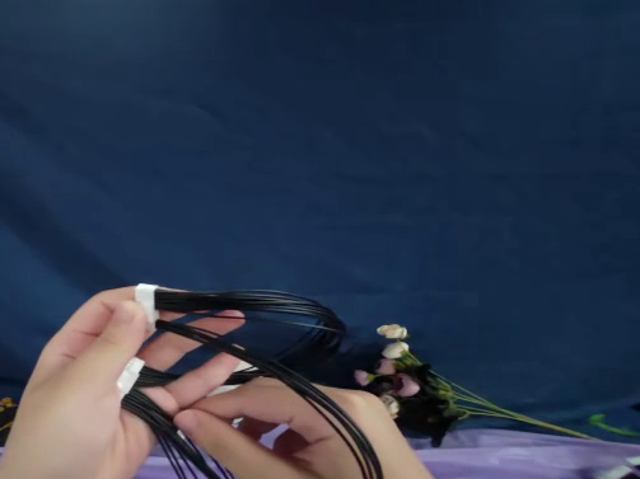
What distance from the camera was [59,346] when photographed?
14.8cm

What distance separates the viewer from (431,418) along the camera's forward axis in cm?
55.3

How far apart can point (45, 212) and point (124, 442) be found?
15.83 inches

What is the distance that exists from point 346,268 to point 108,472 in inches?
17.11

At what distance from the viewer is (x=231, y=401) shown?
0.561 ft

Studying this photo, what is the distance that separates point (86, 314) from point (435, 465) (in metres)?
0.473

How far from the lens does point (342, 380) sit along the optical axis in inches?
23.99

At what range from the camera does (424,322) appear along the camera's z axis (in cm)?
60.6

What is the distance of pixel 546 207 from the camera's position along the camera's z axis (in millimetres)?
626

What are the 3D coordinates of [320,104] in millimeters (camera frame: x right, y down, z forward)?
(-7, -176, 467)

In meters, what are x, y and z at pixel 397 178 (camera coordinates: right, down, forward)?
(0.073, -0.084, 0.527)

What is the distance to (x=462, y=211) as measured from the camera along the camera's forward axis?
1.903ft

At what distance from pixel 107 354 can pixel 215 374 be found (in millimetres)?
64

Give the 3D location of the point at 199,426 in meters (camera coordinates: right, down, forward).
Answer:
(-0.047, 0.109, 0.160)

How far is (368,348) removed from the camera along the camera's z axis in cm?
60.1

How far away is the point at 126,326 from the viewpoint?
148mm
